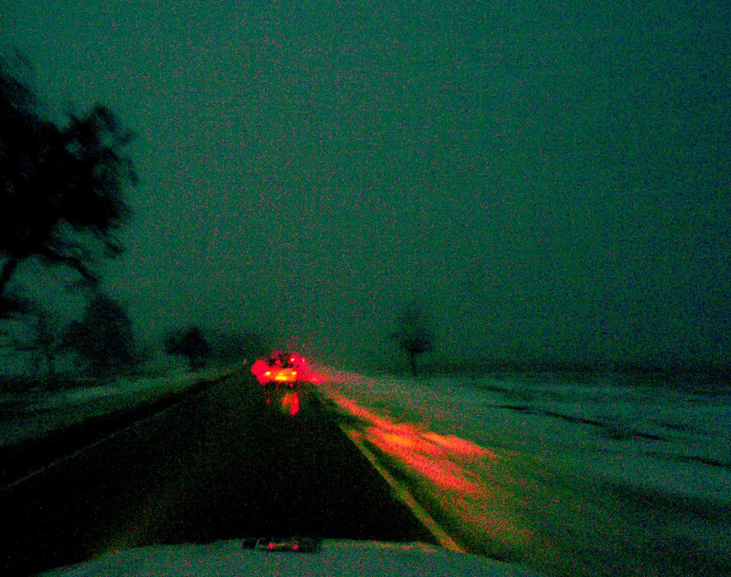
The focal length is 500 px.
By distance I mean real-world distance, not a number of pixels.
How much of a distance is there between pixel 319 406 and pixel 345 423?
390 centimetres

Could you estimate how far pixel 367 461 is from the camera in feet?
22.6

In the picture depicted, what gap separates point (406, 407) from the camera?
49.2ft

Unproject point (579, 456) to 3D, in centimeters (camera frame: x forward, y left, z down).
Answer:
(753, -300, 242)

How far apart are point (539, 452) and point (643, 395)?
16725 mm

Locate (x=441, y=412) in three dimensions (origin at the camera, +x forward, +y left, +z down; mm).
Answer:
(13699, -1988, 3363)

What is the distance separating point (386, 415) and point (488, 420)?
2794 millimetres

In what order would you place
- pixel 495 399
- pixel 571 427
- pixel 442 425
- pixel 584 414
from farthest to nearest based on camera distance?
pixel 495 399, pixel 584 414, pixel 571 427, pixel 442 425

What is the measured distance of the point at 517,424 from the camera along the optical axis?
11.7 m

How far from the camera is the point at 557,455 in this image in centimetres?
762

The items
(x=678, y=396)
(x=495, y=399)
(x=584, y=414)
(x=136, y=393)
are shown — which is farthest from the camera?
(x=678, y=396)

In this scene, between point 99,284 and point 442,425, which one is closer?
point 442,425

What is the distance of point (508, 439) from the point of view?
898 centimetres

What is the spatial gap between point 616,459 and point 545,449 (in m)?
0.91

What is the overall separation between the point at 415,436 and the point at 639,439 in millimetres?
4657

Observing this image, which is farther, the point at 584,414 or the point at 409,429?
the point at 584,414

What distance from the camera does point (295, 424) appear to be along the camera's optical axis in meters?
10.3

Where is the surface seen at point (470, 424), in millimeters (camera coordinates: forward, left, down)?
(11010, -2198, 2948)

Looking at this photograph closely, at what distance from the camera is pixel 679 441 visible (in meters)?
10.0

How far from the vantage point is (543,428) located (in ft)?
36.0

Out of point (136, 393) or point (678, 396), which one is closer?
point (136, 393)

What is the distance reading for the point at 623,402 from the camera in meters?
19.9

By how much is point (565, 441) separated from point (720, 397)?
16085mm
